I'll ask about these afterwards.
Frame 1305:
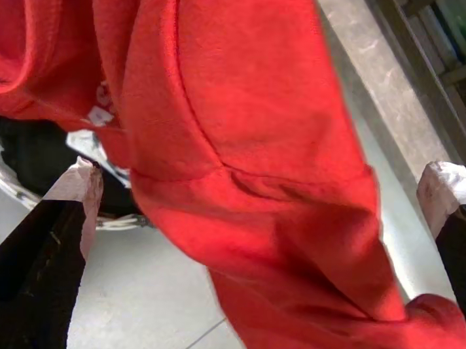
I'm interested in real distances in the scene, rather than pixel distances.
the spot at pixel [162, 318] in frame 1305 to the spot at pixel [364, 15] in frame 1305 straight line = 60.9 cm
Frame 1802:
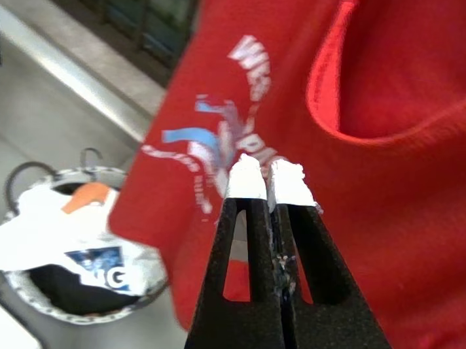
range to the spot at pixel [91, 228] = 91.2 cm
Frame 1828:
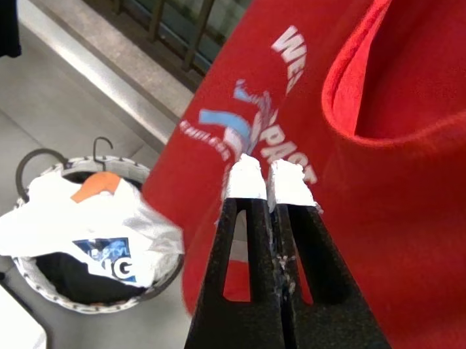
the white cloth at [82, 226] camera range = 89.2 cm
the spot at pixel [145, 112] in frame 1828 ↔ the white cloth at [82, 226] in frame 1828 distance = 49.8 cm
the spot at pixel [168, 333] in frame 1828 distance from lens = 112.9 cm
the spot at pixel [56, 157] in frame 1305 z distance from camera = 47.2 cm
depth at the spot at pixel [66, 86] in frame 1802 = 130.2 cm
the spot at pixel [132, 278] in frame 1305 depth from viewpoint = 71.3 cm
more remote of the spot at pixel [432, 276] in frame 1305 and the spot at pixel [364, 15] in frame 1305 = the spot at pixel [432, 276] in frame 1305
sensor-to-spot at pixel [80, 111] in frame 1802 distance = 132.5 cm
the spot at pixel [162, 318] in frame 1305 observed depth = 72.6 cm
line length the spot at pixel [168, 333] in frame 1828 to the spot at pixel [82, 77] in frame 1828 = 79.7 cm
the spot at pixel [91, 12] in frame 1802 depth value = 120.2 cm
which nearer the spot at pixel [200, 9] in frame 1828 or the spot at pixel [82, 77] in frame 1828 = the spot at pixel [200, 9] in frame 1828
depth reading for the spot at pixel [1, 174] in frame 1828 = 118.2 cm
